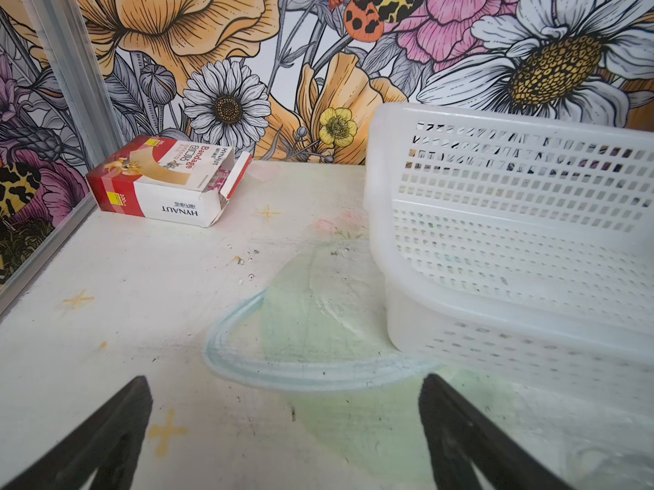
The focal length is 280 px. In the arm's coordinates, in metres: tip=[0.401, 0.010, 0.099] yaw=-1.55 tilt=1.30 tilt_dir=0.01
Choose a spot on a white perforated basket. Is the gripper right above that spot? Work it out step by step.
White perforated basket: pixel (530, 217)
Going straight down, the gripper lands at: (280, 460)
Offset right in the image ≈ 0.295 m
Offset up in the image ≈ 0.222 m
Image right, in the arm's axes = (cos(yaw), sin(yaw)) = (cos(-1.55), sin(-1.55)) = (0.021, -1.000)
Image up, in the arm's axes = (-sin(yaw), cos(yaw)) = (1.000, 0.021)
Move = offset right · image right + offset up · image up = 0.295 · (0.021, -1.000) + 0.222 · (1.000, 0.021) = (0.228, -0.290) m
Target = tip + move = (0.401, 0.010) + (0.228, -0.290) = (0.629, -0.280) m
Length of the move = √(0.228² + (-0.290)²) = 0.369 m
Lined up (within 0.02 m)? 0.369 ≥ 0.02, so no
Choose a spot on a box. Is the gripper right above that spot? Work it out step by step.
Box: pixel (167, 179)
Going straight down, the gripper lands at: (280, 460)
Offset right in the image ≈ -0.127 m
Offset up in the image ≈ 0.223 m
Image right, in the arm's axes = (cos(yaw), sin(yaw)) = (cos(-1.55), sin(-1.55)) = (0.021, -1.000)
Image up, in the arm's axes = (-sin(yaw), cos(yaw)) = (1.000, 0.021)
Move = offset right · image right + offset up · image up = -0.127 · (0.021, -1.000) + 0.223 · (1.000, 0.021) = (0.220, 0.132) m
Target = tip + move = (0.401, 0.010) + (0.220, 0.132) = (0.621, 0.142) m
Length of the move = √(0.220² + 0.132²) = 0.257 m
Lined up (within 0.02 m)? 0.257 ≥ 0.02, so no
